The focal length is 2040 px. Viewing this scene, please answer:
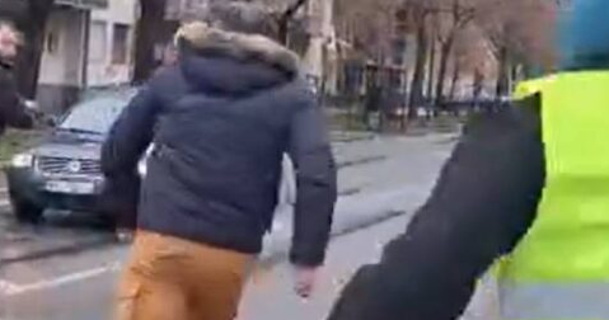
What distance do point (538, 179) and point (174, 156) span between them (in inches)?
177

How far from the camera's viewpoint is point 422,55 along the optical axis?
258 feet

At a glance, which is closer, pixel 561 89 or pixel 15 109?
pixel 561 89

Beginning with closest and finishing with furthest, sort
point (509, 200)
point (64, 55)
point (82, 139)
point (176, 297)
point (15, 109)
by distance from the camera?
point (509, 200) < point (176, 297) < point (15, 109) < point (82, 139) < point (64, 55)

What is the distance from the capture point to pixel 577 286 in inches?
107

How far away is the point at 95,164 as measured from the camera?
20.6m

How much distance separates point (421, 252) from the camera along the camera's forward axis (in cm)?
274

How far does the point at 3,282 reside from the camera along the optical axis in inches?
575

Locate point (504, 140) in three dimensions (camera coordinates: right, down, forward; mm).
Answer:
(267, -26, 2734)

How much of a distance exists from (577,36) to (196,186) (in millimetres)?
4280

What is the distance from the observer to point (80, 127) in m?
21.6

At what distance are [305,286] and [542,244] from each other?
15.6 feet

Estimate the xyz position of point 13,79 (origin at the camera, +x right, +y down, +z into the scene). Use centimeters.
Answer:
(-184, -51, 1286)

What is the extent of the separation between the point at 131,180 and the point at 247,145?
21.4 inches

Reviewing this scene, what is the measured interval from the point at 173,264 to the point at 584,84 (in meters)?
4.35

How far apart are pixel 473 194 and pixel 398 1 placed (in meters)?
59.9

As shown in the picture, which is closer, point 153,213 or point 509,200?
point 509,200

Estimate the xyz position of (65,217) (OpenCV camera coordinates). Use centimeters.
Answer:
(-259, 63, 2199)

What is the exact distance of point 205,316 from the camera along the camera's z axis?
7152 millimetres

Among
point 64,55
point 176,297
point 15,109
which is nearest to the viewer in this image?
point 176,297

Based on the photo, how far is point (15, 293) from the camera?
13.9 m

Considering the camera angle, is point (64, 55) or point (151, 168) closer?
point (151, 168)

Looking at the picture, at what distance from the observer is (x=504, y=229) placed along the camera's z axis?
8.91 ft
